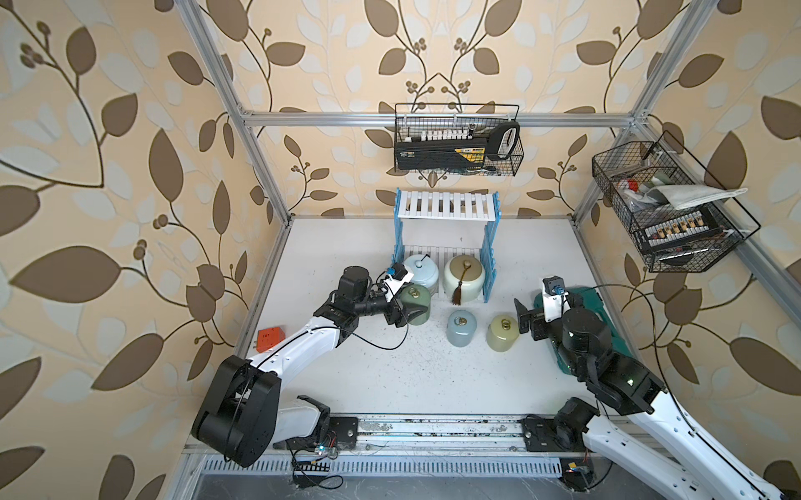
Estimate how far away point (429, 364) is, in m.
0.87
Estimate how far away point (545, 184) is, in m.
1.14
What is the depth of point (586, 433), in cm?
62.4
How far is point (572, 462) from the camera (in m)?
0.72
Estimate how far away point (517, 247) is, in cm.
114.0
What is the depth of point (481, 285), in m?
0.93
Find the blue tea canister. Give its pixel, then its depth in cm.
(461, 324), 84.5 cm
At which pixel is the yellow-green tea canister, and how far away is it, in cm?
(503, 331), 83.8 cm
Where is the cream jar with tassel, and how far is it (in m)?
(464, 276), 0.907 m
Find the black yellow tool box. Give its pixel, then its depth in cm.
(431, 153), 84.3 cm
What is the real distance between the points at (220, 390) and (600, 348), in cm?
57.6
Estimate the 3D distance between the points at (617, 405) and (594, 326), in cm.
12.3
